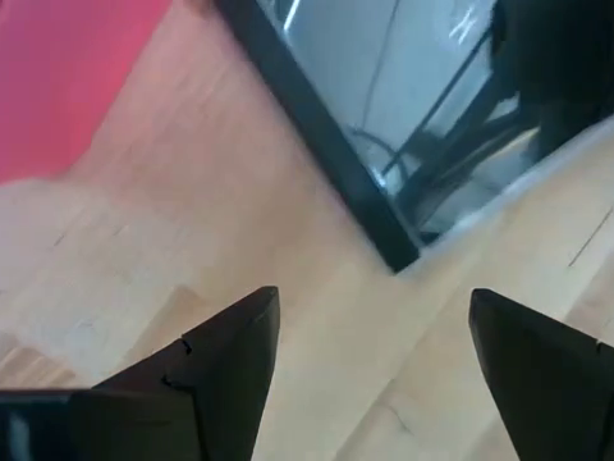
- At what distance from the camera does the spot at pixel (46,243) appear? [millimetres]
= 149
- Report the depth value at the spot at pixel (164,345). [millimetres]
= 153
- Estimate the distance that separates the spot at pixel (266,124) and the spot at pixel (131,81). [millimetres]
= 48
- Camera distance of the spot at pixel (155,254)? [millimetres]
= 151
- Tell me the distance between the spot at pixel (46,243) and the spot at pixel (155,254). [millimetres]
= 36
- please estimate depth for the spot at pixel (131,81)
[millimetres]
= 146
